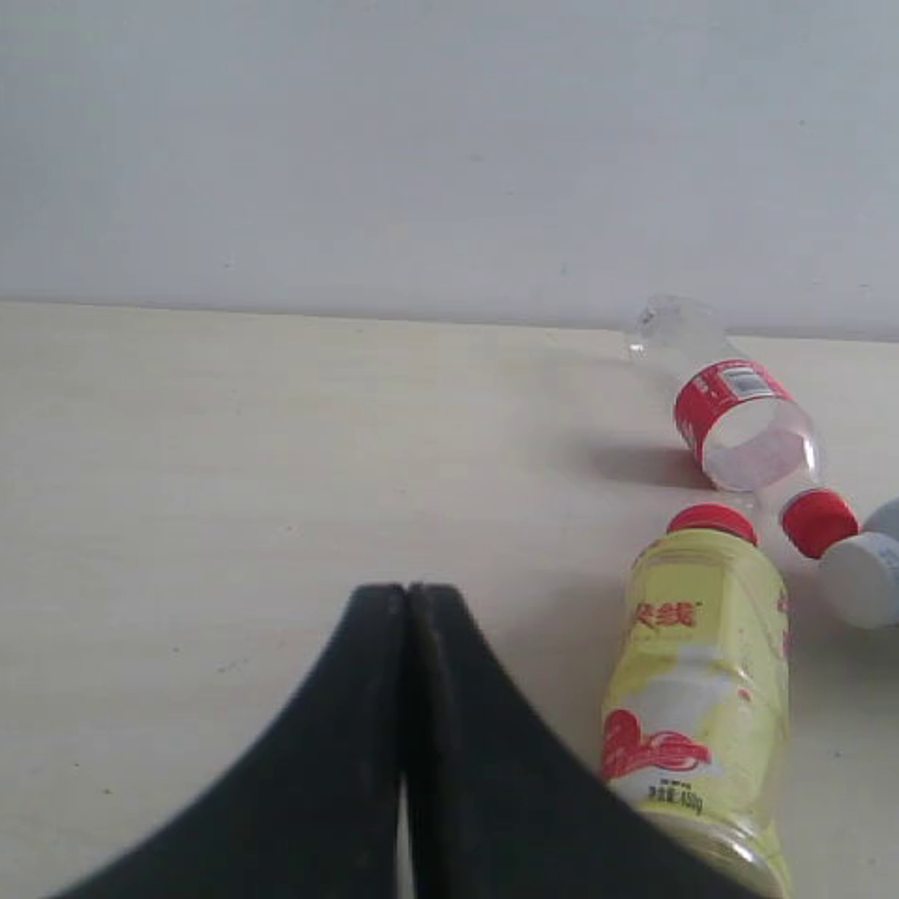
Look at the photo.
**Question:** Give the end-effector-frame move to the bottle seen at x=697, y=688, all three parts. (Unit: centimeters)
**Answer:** right: 9.6, then down: 12.5, then forward: 15.8

